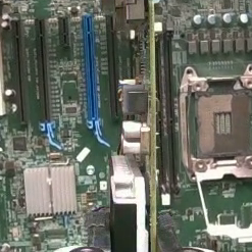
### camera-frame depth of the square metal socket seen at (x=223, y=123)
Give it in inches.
14.4 in.

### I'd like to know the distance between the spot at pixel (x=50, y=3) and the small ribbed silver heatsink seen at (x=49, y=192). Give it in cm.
16.6 cm.

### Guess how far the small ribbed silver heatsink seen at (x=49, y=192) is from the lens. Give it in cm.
35.7 cm.

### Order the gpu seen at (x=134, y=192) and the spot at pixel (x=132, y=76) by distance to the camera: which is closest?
The gpu seen at (x=134, y=192).

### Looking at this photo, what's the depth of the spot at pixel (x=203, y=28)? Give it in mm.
354 mm.

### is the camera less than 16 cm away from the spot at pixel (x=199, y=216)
No.

